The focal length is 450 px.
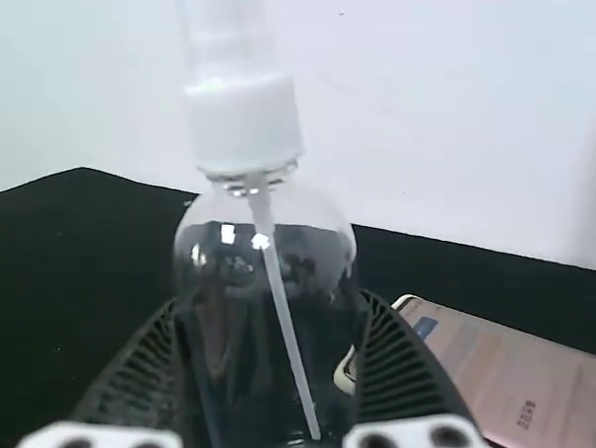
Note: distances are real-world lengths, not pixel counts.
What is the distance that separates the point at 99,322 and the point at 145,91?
26.2 centimetres

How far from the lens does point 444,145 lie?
12.37 inches

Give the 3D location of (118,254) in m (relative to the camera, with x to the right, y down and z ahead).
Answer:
(-0.117, 0.020, 0.293)

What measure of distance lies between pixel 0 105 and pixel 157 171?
9.68 inches

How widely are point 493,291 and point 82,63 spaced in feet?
1.39

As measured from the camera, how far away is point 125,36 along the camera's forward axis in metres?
0.41

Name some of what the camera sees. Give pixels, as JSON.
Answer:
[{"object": "dip tube", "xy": [284, 322]}]

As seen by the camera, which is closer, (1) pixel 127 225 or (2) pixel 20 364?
(2) pixel 20 364

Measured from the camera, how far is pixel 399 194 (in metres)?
0.34

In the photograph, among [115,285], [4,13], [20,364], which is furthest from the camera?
[4,13]

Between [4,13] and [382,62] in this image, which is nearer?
[382,62]

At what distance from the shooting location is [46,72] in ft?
1.55

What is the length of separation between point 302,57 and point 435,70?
101 mm

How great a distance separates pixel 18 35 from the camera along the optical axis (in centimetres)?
47.4

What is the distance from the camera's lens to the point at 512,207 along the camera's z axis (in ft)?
0.99

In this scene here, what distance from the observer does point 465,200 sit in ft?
1.04

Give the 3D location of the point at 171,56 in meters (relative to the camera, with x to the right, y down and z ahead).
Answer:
(-0.110, -0.146, 0.390)

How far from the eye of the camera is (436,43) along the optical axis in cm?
29.7
